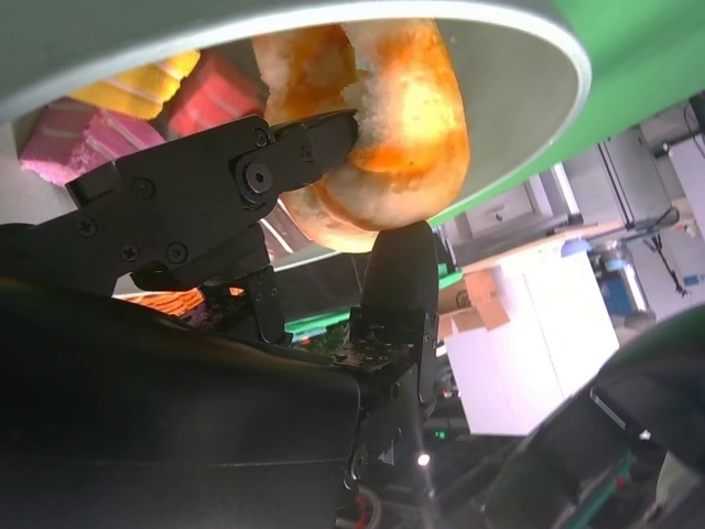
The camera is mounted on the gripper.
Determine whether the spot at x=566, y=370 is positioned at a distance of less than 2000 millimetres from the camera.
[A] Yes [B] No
B
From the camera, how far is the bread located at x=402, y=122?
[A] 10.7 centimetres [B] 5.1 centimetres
A
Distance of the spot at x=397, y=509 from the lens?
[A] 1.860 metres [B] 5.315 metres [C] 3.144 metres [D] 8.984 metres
B
